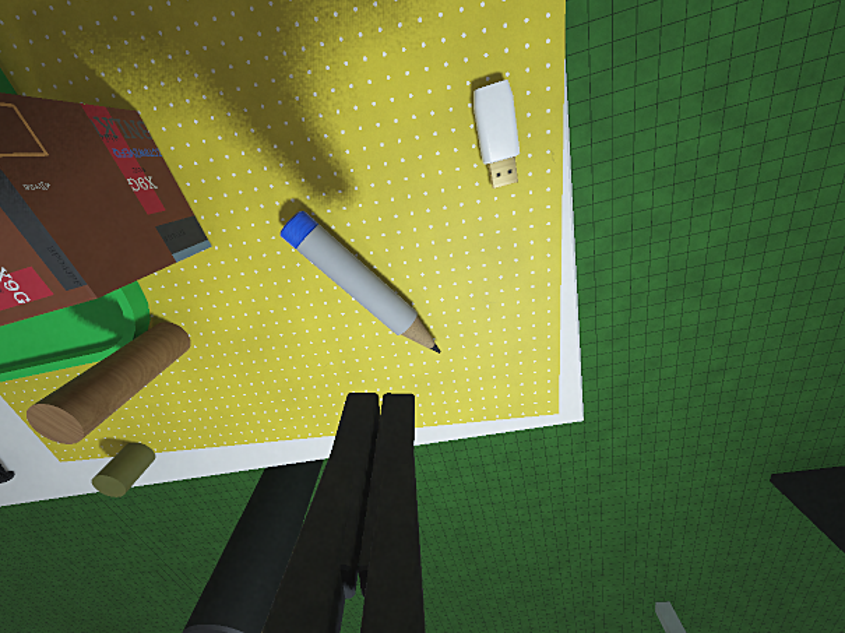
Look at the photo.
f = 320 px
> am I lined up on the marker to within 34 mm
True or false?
True
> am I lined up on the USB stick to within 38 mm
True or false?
False
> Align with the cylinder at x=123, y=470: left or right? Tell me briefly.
Left, no doubt.
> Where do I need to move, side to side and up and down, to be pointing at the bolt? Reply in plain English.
338 mm to the left and 182 mm down to line up with the bolt.
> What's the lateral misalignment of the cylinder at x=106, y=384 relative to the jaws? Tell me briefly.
Close to 142 mm to the left.
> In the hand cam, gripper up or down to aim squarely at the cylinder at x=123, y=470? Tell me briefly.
Down, toward the cylinder at x=123, y=470.
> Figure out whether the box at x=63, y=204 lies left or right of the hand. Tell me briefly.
Left for the box.
